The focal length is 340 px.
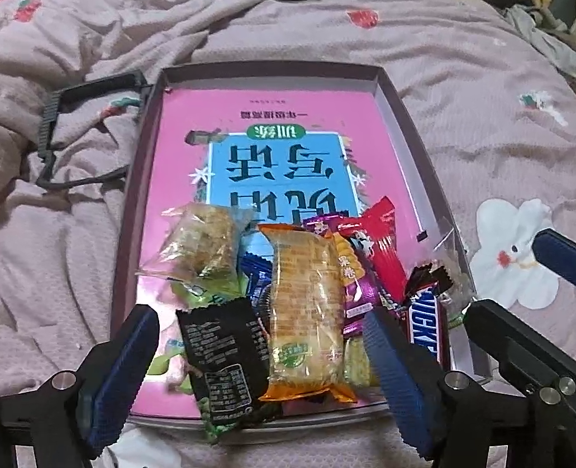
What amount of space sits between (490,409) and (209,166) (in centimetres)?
25.6

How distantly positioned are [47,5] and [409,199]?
1.642 feet

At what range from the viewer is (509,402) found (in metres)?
0.068

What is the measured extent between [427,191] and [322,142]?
0.329ft

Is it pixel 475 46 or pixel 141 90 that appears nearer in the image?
pixel 141 90

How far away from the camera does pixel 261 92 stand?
31.9 centimetres

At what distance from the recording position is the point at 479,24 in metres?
0.508

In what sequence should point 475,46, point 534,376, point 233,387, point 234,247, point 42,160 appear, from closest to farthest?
point 534,376 → point 233,387 → point 234,247 → point 42,160 → point 475,46

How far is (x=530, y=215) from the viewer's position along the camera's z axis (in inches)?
10.77

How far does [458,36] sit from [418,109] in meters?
0.273

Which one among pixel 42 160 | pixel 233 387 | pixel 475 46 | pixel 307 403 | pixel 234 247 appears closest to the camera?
pixel 233 387

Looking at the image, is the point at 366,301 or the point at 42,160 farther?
the point at 42,160

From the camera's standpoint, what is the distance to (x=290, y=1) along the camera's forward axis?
466 mm

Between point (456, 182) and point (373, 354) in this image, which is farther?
point (456, 182)

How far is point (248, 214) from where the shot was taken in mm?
241

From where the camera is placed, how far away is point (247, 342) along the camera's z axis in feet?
0.534

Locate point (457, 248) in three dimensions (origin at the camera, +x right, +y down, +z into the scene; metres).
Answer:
(0.121, 0.011, 0.224)

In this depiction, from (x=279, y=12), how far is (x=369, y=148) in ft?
0.984

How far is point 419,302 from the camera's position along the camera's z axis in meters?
0.171

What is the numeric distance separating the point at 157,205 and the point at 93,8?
0.334 metres

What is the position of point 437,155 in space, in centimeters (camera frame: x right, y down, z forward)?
(14.4, -7.3, 30.3)

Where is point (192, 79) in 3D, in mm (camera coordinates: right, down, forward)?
(-94, -154, 310)

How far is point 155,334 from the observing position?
0.359 ft
